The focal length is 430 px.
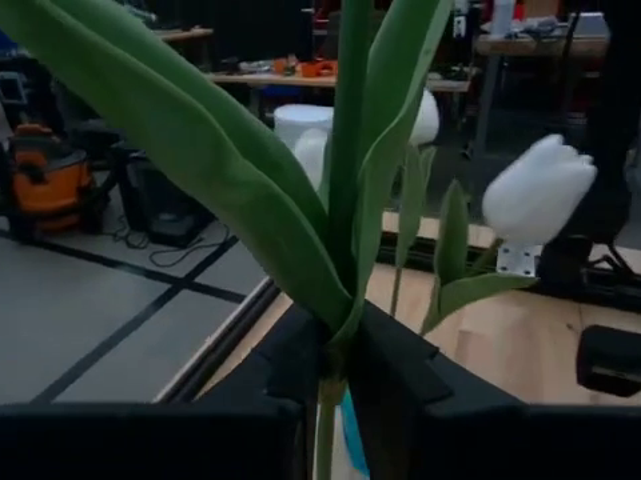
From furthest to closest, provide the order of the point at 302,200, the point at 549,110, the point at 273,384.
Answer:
the point at 549,110, the point at 302,200, the point at 273,384

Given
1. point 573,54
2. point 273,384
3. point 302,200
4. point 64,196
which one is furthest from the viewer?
point 64,196

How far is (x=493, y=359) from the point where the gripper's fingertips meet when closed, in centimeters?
45.7

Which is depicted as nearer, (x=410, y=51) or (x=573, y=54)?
(x=410, y=51)

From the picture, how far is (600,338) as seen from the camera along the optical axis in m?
0.306

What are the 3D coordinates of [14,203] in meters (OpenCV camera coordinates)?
(-1.755, -0.210, 2.364)

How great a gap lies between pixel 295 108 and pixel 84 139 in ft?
4.773

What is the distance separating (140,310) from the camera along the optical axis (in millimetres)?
1911

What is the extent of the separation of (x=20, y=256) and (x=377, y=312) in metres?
2.790

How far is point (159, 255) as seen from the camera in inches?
91.19

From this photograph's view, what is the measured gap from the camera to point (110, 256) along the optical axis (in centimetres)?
230.5

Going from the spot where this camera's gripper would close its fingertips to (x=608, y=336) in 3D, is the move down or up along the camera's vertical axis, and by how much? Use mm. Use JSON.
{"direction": "down", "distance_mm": 47}

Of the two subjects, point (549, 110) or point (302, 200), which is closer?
point (302, 200)

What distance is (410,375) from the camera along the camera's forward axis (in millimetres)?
67

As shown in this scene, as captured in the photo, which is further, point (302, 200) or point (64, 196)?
point (64, 196)

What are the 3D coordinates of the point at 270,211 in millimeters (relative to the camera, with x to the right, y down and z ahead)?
(-10, -5, 82)

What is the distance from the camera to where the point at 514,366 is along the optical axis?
49.8cm

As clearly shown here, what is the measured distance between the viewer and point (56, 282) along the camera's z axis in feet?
6.904

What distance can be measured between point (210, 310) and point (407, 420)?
1.934 meters

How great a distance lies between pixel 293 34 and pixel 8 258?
2.600 metres

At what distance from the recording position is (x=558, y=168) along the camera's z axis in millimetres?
172

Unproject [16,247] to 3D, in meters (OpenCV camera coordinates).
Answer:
(-1.767, 0.043, 2.400)

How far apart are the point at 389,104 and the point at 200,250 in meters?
2.361

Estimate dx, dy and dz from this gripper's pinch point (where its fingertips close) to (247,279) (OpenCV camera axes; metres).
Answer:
(-0.365, 0.174, 2.003)

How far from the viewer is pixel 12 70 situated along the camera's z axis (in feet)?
10.288

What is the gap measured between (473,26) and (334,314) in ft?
8.569

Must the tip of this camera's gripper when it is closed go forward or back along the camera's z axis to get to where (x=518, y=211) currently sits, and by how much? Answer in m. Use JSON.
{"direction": "forward", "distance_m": 0.074}
